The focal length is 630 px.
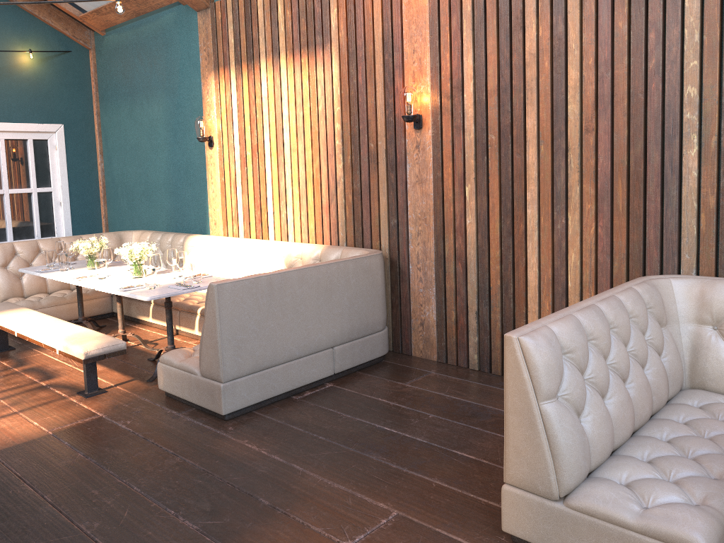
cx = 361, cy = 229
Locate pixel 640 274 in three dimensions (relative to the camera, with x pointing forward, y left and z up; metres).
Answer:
(3.74, -1.66, -0.27)

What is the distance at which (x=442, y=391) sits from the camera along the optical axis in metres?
4.20

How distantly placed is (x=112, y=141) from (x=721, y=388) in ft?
24.4

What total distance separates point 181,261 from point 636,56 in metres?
3.43

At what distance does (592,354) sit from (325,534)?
135cm

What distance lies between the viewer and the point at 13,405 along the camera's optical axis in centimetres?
422

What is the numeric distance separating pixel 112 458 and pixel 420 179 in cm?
280

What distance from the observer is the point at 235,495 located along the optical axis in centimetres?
294

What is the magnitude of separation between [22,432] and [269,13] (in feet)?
13.0

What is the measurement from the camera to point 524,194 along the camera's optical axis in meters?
4.21

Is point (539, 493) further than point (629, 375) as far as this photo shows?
No

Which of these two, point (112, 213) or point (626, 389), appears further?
point (112, 213)

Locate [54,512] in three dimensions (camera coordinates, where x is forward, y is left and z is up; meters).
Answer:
(2.85, 1.40, -1.29)

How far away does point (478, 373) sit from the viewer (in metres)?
4.54

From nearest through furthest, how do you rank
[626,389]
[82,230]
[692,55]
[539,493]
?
1. [539,493]
2. [626,389]
3. [692,55]
4. [82,230]

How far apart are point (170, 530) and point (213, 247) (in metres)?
3.91

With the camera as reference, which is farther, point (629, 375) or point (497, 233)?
point (497, 233)

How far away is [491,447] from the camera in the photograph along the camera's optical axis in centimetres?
335

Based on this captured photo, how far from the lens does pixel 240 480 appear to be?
10.1 ft

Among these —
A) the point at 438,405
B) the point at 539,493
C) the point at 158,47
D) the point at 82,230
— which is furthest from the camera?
the point at 82,230

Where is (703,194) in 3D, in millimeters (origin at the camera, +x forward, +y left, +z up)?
(3463, -1892, 195)

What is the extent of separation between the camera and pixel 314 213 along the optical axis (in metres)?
5.63

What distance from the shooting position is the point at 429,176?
15.5 feet
